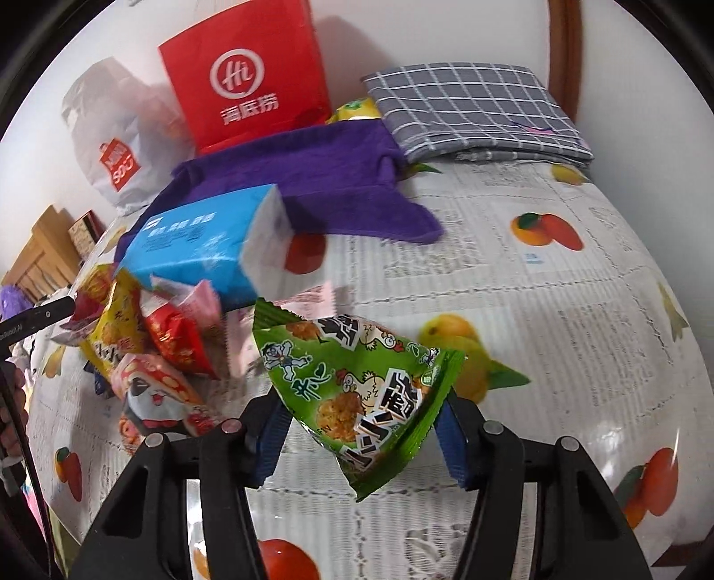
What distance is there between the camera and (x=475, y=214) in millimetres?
231

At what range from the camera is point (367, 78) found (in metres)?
0.34

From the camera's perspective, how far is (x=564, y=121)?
0.30m

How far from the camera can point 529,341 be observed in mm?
153

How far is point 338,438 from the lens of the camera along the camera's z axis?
83 millimetres

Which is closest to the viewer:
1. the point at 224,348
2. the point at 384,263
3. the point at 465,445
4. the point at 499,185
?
the point at 465,445

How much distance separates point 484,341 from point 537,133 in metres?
0.35

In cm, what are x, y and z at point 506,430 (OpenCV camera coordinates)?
(4.5, 4.0, 7.2)

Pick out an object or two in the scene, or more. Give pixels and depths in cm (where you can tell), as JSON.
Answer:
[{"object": "green snack bag", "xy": [357, 393], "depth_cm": 8.8}, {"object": "red paper bag", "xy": [250, 76]}]

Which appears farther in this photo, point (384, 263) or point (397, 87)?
point (397, 87)

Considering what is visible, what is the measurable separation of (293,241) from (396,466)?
20.2 centimetres

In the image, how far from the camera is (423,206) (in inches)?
9.57

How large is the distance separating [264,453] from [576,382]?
0.573 feet

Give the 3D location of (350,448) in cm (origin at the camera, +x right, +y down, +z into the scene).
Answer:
(-0.4, 4.9, 8.3)

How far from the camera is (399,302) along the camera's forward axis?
18.4 centimetres

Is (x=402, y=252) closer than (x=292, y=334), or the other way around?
(x=292, y=334)

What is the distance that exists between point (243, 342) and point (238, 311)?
0.03 meters

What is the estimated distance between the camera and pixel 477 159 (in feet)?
0.94
